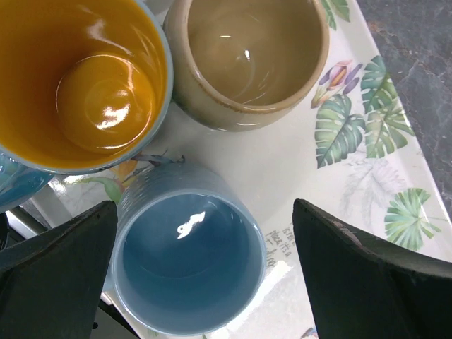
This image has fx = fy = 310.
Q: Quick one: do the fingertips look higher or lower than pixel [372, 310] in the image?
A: Higher.
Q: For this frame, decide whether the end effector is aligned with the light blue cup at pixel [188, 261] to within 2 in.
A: No.
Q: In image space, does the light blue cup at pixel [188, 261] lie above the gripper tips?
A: No.
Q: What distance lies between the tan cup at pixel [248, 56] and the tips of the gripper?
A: About 6.0 in.
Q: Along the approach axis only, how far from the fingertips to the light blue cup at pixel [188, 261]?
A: About 0.6 in.
